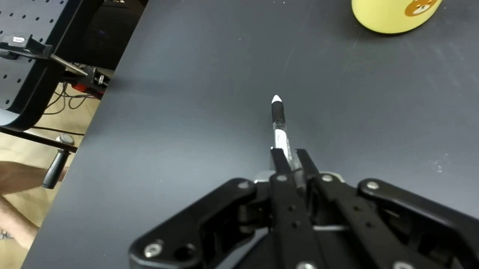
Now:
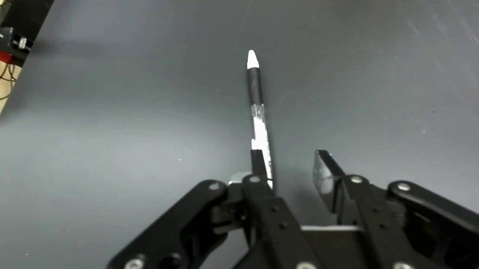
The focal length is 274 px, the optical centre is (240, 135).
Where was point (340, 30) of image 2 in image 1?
[363, 80]
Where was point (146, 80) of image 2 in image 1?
[201, 115]
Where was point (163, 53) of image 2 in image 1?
[215, 92]
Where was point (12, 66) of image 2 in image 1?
[66, 84]
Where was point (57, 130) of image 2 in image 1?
[128, 152]
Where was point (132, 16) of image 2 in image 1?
[190, 61]
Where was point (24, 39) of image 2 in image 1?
[102, 76]
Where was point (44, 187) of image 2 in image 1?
[117, 197]
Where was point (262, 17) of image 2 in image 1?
[297, 66]
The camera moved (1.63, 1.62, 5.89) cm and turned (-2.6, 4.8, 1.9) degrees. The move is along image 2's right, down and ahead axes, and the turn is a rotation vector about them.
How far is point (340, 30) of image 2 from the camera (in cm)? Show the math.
Match in image 1: (363, 80)
Lens distortion: small
Without the rotation = (363, 80) rotated by (2.6, -4.8, -1.9) degrees = (335, 65)
Shift in y = 65 - 30 = 35 px
Pixels from centre = 65 - 135 = -70 px
Depth = (focal length × move down - pixels from centre × move ahead) / shift = (274 × 1.62 - (-70) × 5.89) / 35 = (443.88 - (-412.3)) / 35 = 856.18 / 35 = 24.5 cm
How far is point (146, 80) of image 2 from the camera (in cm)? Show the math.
Match in image 1: (201, 115)
Lens distortion: small
Without the rotation = (201, 115) rotated by (2.6, -4.8, -1.9) degrees = (176, 104)
Shift in x = 176 - 146 = 30 px
Pixels from centre = 176 - 240 = -64 px
Depth = (focal length × move right - pixels from centre × move ahead) / shift = (274 × 1.63 - (-64) × 5.89) / 30 = (446.62 - (-376.96)) / 30 = 823.58 / 30 = 27.5 cm
